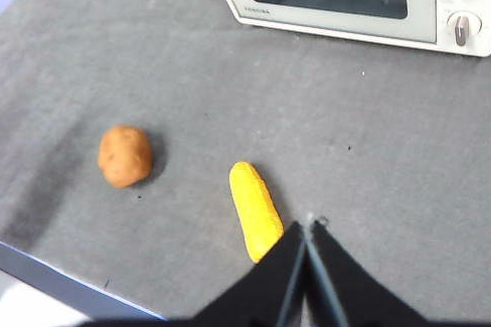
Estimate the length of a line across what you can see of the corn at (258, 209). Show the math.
Actual size ≈ 4.2 cm
Edge pixels: (238, 215), (274, 205)
Size in the image = √((274 - 238)² + (215 - 205)²) = 37 px
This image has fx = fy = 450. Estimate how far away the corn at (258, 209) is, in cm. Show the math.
Depth = focal length · actual size / size in the image = 450 · 4.2 / 37 = 51.1 cm
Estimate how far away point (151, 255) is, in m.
0.544
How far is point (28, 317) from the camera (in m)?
0.538
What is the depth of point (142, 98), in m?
0.679
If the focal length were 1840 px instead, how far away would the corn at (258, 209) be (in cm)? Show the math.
Depth = focal length · actual size / size in the image = 1840 · 4.2 / 37 = 208.9 cm
